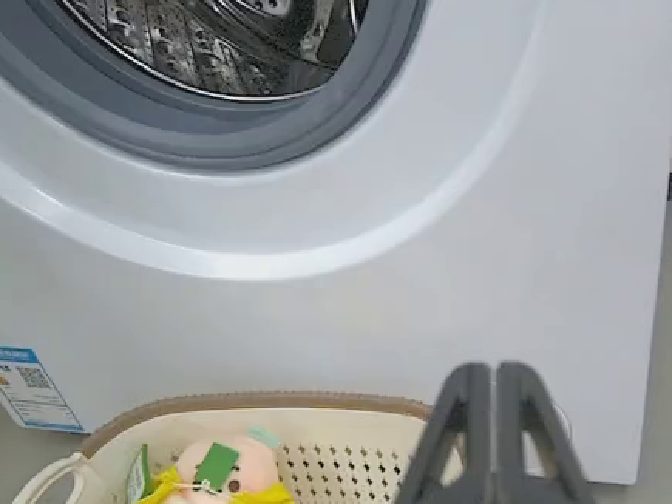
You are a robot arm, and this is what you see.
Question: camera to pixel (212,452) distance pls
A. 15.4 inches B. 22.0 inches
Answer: B.

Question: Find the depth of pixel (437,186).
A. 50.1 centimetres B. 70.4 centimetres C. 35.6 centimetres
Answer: A.

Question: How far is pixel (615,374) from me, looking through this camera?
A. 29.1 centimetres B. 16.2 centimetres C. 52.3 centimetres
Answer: C.

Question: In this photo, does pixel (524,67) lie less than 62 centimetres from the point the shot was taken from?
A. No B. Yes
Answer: B.

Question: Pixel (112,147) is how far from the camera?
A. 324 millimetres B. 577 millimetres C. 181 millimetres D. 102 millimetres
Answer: B.

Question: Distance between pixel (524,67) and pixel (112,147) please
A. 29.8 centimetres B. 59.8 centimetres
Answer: A.

